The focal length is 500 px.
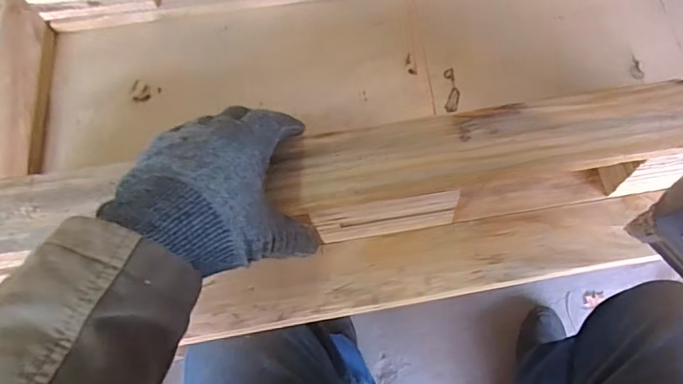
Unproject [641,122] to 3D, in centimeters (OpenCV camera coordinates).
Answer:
(23.4, -5.4, 36.3)

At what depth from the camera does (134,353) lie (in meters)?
0.274

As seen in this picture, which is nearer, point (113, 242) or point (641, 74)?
point (113, 242)

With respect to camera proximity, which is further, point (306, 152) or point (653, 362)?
point (653, 362)

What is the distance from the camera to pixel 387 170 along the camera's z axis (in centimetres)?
37.3

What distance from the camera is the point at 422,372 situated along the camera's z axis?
987 mm

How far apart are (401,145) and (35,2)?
1.406 ft

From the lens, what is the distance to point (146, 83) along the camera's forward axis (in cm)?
56.4

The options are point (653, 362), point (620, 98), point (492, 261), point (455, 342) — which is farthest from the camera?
point (455, 342)

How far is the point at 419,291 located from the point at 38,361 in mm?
279

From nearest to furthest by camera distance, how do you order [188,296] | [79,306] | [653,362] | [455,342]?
[79,306] < [188,296] < [653,362] < [455,342]

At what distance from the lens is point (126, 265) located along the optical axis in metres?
0.265

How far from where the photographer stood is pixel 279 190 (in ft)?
1.230

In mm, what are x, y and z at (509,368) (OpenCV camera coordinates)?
(335, 348, 969)

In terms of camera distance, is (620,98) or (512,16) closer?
(620,98)

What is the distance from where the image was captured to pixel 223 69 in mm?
562

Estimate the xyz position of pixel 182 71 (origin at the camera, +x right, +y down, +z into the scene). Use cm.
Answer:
(-16.7, -13.1, 56.6)

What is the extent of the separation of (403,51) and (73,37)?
358 millimetres

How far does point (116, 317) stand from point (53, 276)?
34 mm

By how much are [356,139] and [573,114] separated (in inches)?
6.70

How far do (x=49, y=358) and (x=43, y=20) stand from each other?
0.466 m

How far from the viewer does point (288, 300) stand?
45.2 cm

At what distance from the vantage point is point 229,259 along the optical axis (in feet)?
1.029
